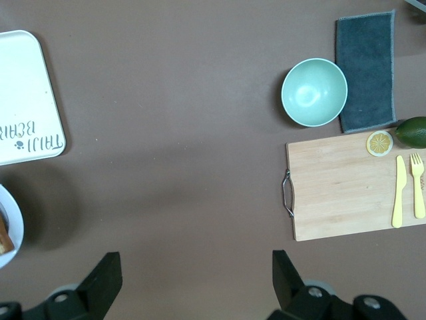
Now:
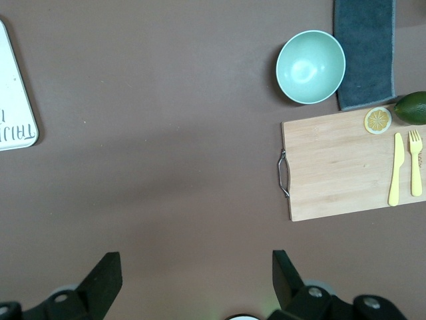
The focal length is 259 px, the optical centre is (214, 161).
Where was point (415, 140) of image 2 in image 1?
[416, 163]
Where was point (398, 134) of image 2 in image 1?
[400, 157]
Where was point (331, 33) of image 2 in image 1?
[333, 61]
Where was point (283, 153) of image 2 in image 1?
[288, 173]
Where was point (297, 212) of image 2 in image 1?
[301, 232]
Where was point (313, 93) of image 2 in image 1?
[316, 116]
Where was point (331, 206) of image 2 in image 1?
[335, 226]
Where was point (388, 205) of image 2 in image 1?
[392, 226]
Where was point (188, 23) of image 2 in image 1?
[198, 49]
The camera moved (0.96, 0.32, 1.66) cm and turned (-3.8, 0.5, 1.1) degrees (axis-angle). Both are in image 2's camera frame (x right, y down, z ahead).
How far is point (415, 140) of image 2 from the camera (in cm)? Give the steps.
Same point in image 1: (416, 163)
Lens distortion: small
Without the rotation = (416, 163) rotated by (3.8, -0.5, -1.1) degrees = (413, 142)
Parallax in x = 413 − 415 = -2 px, too small to triangulate
Depth ≈ 56.3 cm
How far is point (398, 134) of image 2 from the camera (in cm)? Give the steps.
Same point in image 1: (400, 157)
Lens distortion: small
Without the rotation = (400, 157) rotated by (3.8, -0.5, -1.1) degrees = (397, 136)
Parallax in y = 136 − 134 = 2 px, too small to triangulate
Depth ≈ 56.3 cm
